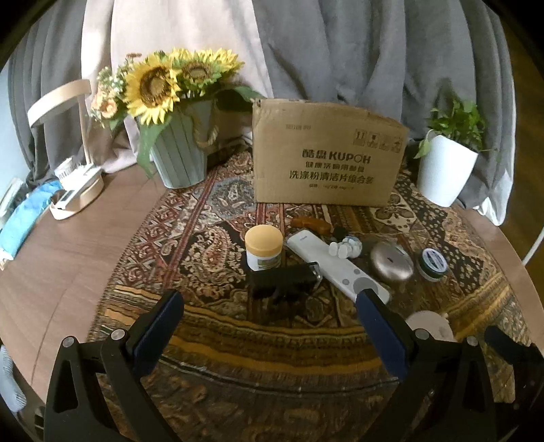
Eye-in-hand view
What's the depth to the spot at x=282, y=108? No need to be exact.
About 23 centimeters.

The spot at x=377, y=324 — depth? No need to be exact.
About 8 centimeters.

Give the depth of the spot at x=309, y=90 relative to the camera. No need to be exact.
About 38 centimeters.

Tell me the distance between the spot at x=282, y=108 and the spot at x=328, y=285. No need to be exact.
About 22 centimeters.

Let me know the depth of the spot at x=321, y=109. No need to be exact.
About 23 centimeters.

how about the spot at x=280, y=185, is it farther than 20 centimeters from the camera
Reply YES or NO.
YES.

